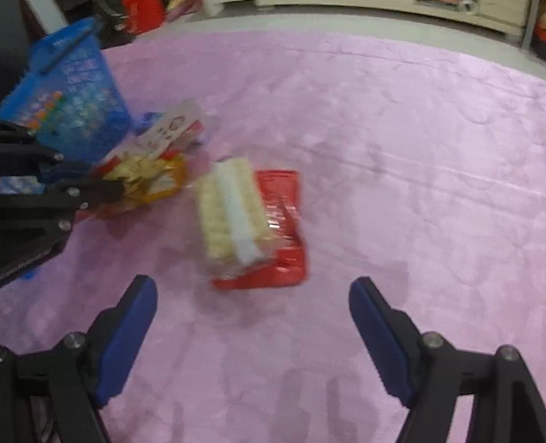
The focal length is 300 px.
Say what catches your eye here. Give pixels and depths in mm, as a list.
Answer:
- pouch [166,130]: 186 mm

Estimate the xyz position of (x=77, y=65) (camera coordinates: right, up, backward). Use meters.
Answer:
(-0.151, 0.120, -0.172)

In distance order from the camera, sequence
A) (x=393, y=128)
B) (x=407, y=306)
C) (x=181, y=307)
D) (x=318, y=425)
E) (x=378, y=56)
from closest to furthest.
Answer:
(x=318, y=425), (x=407, y=306), (x=181, y=307), (x=393, y=128), (x=378, y=56)

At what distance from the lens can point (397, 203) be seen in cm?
17.6

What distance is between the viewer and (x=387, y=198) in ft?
0.59

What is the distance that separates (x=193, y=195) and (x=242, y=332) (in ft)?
0.34

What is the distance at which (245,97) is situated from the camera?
0.25 metres

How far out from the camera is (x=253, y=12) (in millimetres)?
1208

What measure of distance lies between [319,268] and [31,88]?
0.23 m

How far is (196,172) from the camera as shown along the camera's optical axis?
21.8cm

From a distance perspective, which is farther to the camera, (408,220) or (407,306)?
(408,220)

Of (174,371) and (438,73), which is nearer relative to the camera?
(174,371)

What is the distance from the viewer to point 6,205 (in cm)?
7.9

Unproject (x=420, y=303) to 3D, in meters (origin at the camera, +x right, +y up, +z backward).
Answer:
(0.081, -0.046, -0.145)

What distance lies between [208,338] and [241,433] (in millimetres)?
58

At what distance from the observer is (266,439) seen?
125 millimetres

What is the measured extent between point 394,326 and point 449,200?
126mm

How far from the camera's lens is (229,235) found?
15.8 centimetres
